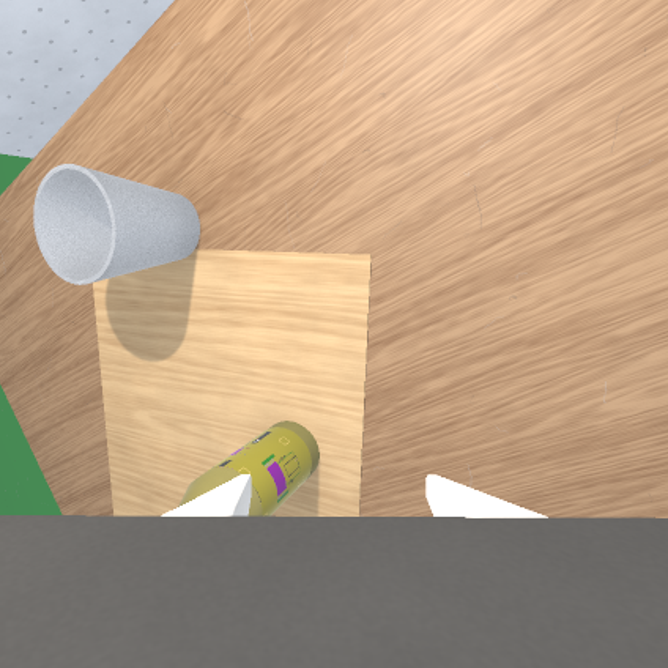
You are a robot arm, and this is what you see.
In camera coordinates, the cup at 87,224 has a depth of 353 mm.
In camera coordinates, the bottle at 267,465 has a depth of 323 mm.
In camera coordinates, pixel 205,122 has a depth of 371 mm.
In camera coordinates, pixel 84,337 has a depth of 464 mm.
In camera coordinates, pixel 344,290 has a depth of 351 mm.
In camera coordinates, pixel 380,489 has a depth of 370 mm.
